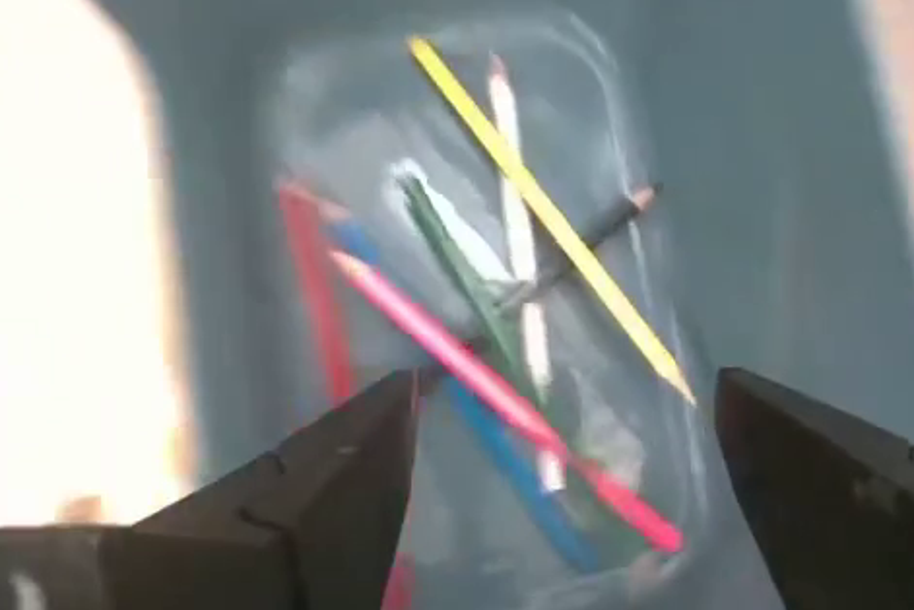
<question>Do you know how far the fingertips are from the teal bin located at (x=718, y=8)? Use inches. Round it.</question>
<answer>6 in.</answer>
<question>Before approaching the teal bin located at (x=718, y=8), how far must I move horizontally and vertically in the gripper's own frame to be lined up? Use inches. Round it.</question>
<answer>Right by 2 in and up by 3 in.</answer>
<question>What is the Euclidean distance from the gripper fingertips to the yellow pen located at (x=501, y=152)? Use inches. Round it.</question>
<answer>6 in.</answer>
